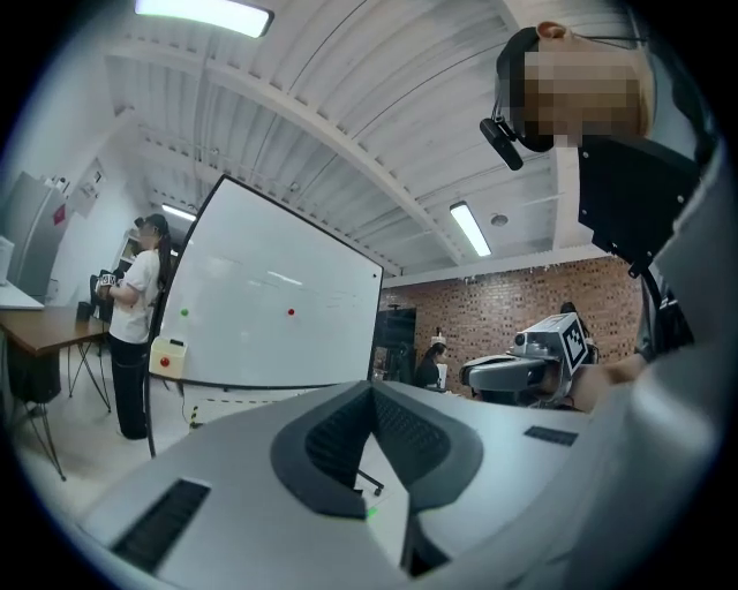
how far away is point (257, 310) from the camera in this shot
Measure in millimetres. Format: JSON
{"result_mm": 816}
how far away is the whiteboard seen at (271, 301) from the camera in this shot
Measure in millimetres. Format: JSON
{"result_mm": 878}
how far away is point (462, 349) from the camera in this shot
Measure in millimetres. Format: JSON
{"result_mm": 3259}
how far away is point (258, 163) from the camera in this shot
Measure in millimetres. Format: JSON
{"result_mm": 2027}
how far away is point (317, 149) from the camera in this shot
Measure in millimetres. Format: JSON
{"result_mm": 1853}
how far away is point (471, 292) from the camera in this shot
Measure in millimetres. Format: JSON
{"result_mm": 3502}
